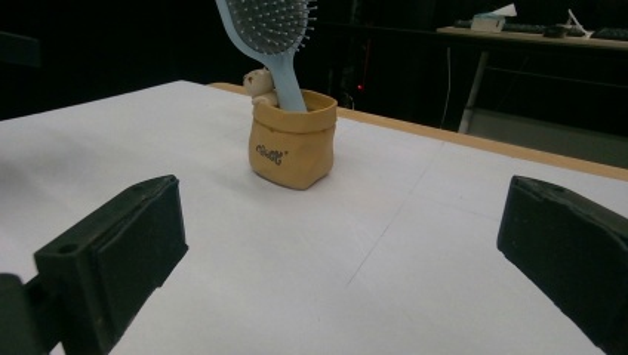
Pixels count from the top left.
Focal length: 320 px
Between the spot at x=445, y=198 and the spot at x=495, y=85, which is nearer the lens? Tell me briefly.
Answer:
That's the spot at x=445, y=198.
From the camera, how far is the spot at x=157, y=240? Use cm. Tell me briefly.
Answer:
It's about 7.6 cm away.
What's the length of the vector from the spot at x=570, y=108 to the spot at x=172, y=243? Use cm. Tell me briefly.
Answer:
That's roughly 176.4 cm.
How much more remote from the camera is the spot at x=459, y=99 than the spot at x=129, y=252? Use cm. Tell me briefly.
Answer:
My estimate is 152.2 cm.
